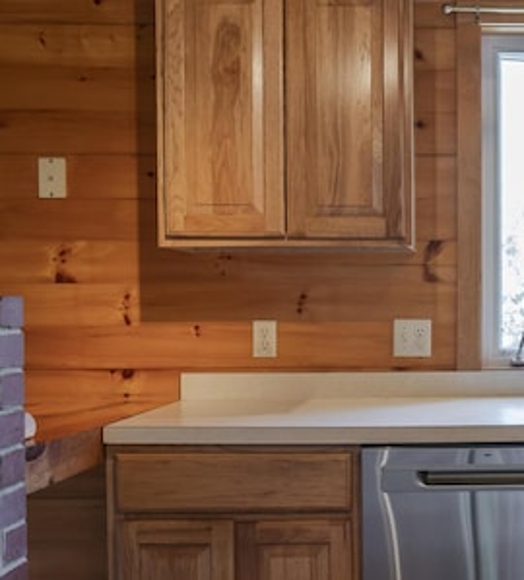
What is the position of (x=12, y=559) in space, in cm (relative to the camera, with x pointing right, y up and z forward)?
(-45, -49, 163)

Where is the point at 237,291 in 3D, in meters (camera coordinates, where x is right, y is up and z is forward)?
(-0.07, -0.01, 2.72)

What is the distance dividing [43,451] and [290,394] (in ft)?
3.04

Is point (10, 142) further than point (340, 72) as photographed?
Yes

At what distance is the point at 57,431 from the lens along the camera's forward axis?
2.67 meters

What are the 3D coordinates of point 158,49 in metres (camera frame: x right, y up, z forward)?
(-0.28, 0.67, 2.45)

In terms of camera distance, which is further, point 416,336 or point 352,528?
point 416,336

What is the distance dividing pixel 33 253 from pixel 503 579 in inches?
68.8

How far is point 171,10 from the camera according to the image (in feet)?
8.04

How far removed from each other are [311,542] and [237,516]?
190 millimetres

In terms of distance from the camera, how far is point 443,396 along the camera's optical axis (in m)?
2.57

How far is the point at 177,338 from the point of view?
2741mm

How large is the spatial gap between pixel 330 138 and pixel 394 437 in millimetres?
885

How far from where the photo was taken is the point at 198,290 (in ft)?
8.97

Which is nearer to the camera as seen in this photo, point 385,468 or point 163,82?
point 385,468

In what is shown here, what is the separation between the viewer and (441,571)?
2.00m

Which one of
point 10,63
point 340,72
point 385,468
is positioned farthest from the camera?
point 10,63

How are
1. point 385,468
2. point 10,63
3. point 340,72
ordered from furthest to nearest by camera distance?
point 10,63 → point 340,72 → point 385,468

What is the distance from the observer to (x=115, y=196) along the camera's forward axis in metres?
2.78

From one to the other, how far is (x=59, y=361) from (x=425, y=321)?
1165 mm

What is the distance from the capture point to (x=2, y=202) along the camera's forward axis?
2.84m

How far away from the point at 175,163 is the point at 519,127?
1097mm

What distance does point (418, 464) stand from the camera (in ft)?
6.57
